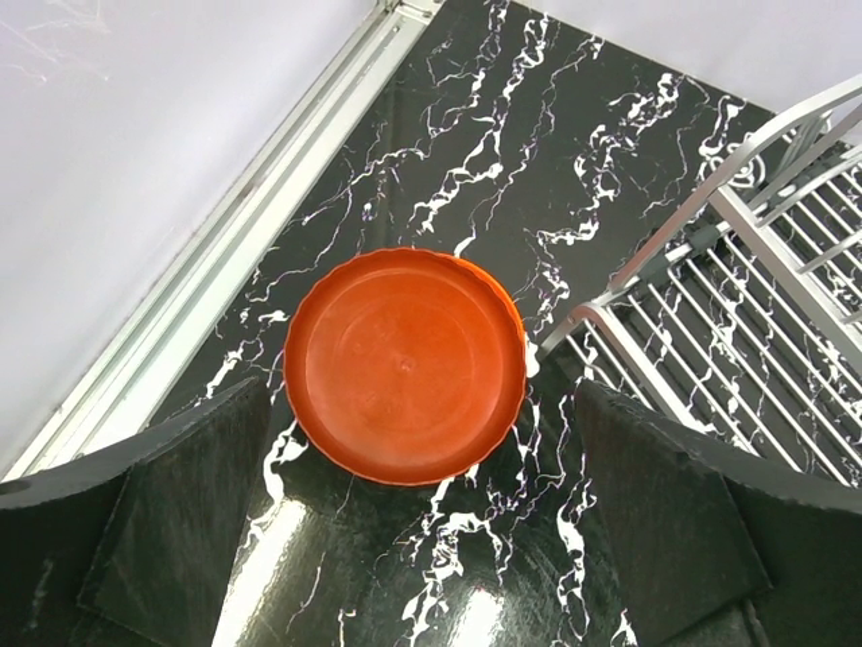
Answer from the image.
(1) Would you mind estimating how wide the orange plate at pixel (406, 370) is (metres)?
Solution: 0.178 m
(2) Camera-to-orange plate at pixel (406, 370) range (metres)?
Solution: 0.401 m
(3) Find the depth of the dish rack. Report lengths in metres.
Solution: 0.473 m
